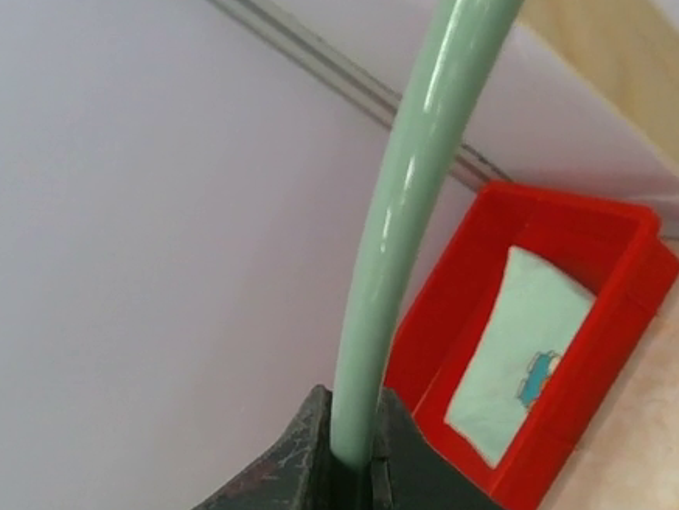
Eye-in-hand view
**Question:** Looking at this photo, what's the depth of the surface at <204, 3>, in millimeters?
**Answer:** 728

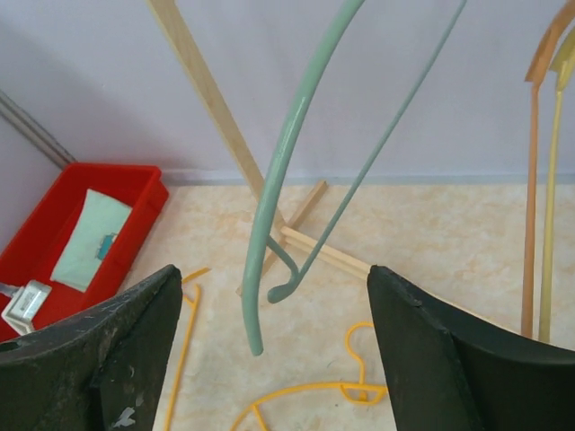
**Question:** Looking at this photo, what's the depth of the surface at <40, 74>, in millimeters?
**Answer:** 749

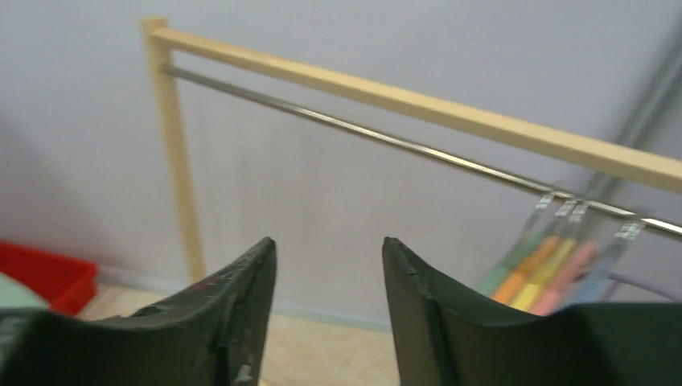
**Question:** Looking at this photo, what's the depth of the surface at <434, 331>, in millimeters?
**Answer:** 72

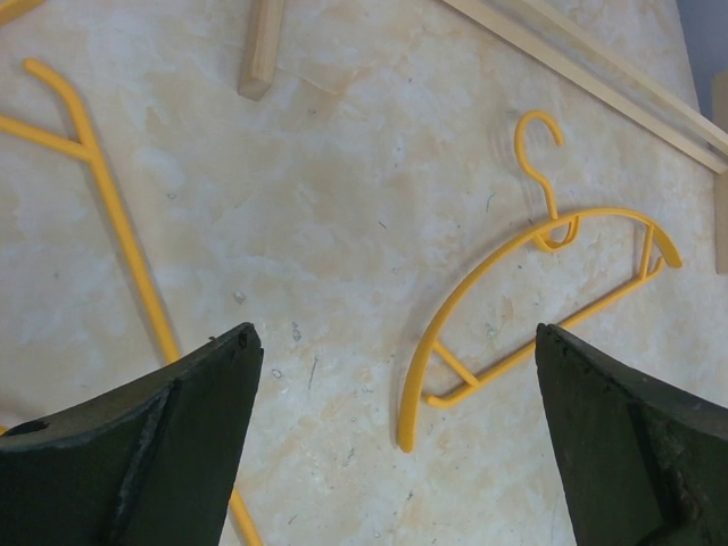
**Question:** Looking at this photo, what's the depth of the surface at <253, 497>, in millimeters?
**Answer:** 264

